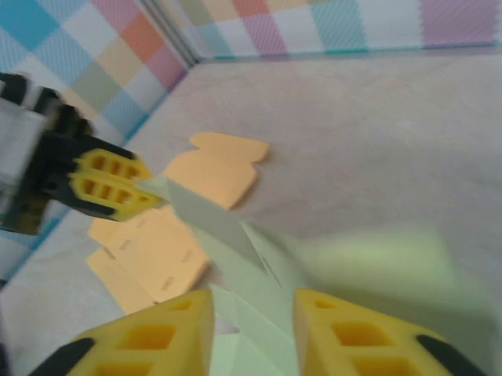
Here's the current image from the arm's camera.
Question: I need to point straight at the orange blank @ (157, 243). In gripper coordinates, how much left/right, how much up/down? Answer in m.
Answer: left 0.144 and down 0.215

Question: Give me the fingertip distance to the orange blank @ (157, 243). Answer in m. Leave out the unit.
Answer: 0.415

